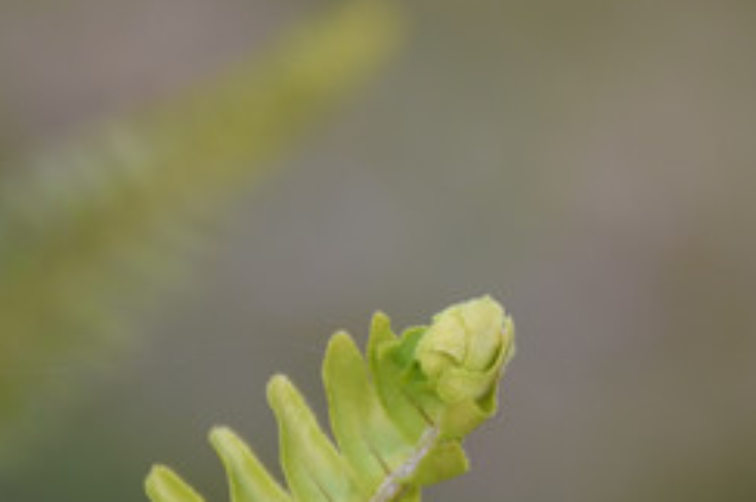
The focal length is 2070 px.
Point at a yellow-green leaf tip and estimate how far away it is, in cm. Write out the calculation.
Position in the image: (466, 357)
Opposite edges: (457, 429), (475, 299)
Span in pixels = √((475 − 457)² + (429 − 299)²) = 131 px
Physical span ≈ 1.4 cm
Depth = focal length × physical span ÷ span in pixels = 2070 × 1.4 ÷ 131 = 22.1 cm
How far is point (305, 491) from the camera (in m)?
0.230
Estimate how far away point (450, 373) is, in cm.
22.1
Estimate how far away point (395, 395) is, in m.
0.227
